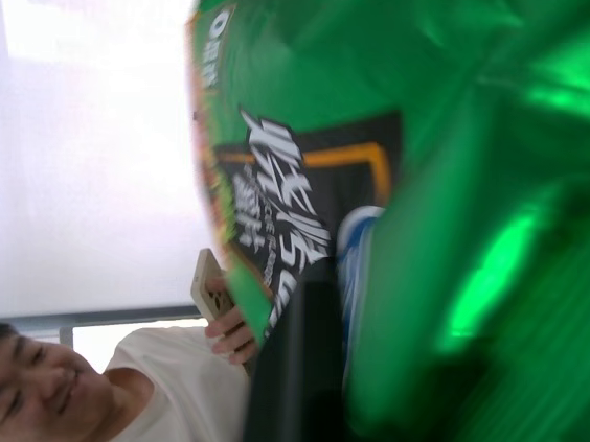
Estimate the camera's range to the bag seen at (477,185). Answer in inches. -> 2.5 inches
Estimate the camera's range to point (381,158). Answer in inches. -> 2.9 inches
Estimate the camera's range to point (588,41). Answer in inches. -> 2.4 inches
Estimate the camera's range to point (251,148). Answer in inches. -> 4.9 inches
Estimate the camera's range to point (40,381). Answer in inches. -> 21.2 inches
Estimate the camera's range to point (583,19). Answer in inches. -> 2.4 inches
